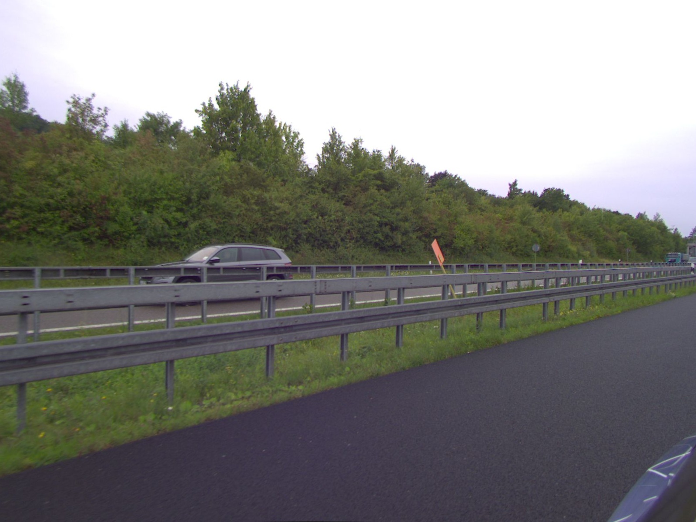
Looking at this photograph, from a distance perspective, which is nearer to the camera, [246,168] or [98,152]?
[98,152]

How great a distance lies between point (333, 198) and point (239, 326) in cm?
2367

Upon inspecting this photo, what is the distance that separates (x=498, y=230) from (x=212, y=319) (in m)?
40.6

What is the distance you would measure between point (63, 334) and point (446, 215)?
35862 millimetres

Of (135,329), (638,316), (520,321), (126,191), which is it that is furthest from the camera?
(126,191)

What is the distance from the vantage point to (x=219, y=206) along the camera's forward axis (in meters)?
23.0

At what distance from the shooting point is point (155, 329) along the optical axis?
23.6 feet

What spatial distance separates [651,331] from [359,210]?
22724mm

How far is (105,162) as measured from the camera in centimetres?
2208

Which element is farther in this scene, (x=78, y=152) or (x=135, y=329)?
(x=78, y=152)

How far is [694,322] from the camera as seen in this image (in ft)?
35.3

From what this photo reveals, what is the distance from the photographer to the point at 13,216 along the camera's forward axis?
16753 millimetres

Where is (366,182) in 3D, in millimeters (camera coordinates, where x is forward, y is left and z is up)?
(33581, -1442, 5853)

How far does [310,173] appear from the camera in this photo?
1221 inches

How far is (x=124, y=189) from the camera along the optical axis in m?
20.3

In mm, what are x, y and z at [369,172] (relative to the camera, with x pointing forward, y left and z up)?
(33525, -1656, 6542)

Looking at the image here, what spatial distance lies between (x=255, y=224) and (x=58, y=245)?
10.2m

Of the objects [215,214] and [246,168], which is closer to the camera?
[215,214]

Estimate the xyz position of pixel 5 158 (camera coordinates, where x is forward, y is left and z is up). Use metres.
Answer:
(17.24, 14.56, 4.17)

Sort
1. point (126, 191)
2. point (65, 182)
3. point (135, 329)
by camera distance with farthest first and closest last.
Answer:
point (126, 191), point (65, 182), point (135, 329)

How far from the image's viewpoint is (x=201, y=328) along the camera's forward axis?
7713 millimetres

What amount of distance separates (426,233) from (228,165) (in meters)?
20.0

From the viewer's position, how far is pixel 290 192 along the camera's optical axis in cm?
2850
